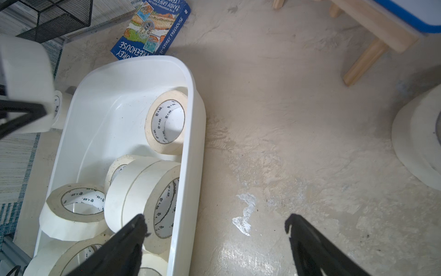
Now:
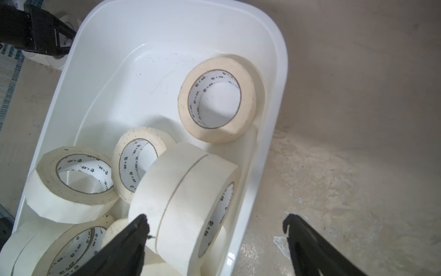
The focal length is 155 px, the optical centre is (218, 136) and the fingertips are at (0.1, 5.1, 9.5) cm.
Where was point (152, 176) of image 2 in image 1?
[116, 180]
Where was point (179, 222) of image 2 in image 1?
[133, 205]
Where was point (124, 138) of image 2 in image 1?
[111, 168]
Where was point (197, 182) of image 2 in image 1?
[146, 177]
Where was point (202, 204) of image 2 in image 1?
[147, 190]
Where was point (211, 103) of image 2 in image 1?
[172, 125]
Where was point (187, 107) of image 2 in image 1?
[151, 132]
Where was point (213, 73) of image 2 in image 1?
[165, 103]
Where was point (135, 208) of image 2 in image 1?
[106, 205]
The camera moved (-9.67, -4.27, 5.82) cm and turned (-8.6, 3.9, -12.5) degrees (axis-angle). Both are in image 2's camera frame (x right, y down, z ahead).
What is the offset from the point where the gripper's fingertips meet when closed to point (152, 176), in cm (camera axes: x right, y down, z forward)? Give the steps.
In image 1: (116, 180)
Lens distortion: small
Corrected for the turn = (116, 180) rotated by (8.6, -3.9, 12.5) degrees = (98, 133)
Parallax in x = 98 − 152 = -54 px
Pixels from centre = 98 − 218 = -120 px
Depth = (focal length × move right − pixels from centre × move ahead) ÷ parallax = (155 × (-9.67) − (-120) × 5.82) ÷ (-54) = (-1498.85 − (-698.4)) ÷ (-54) = -800.45 ÷ (-54) = 14.8 cm
Right of the camera ≈ -6.3 cm
Down from the camera ≈ 3.5 cm
From the fingertips = (right, down, depth) − fingertips = (-6.3, 3.5, 14.8) − (0.1, 5.1, 9.5) = (-6.4, -1.6, 5.3) cm
Between the fingers? no
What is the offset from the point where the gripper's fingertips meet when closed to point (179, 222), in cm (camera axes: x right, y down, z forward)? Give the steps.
In image 1: (133, 205)
Lens distortion: small
Corrected for the turn = (133, 205) rotated by (8.6, -3.9, 12.5) degrees = (112, 161)
Parallax in x = 112 − 179 = -67 px
Pixels from centre = 112 − 218 = -106 px
Depth = (focal length × move right − pixels from centre × move ahead) ÷ parallax = (155 × (-9.67) − (-106) × 5.82) ÷ (-67) = (-1498.85 − (-616.92)) ÷ (-67) = -881.93 ÷ (-67) = 13.2 cm
Right of the camera ≈ -3.3 cm
Down from the camera ≈ 6.8 cm
From the fingertips = (right, down, depth) − fingertips = (-3.3, 6.8, 13.2) − (0.1, 5.1, 9.5) = (-3.4, 1.7, 3.7) cm
Between the fingers? no
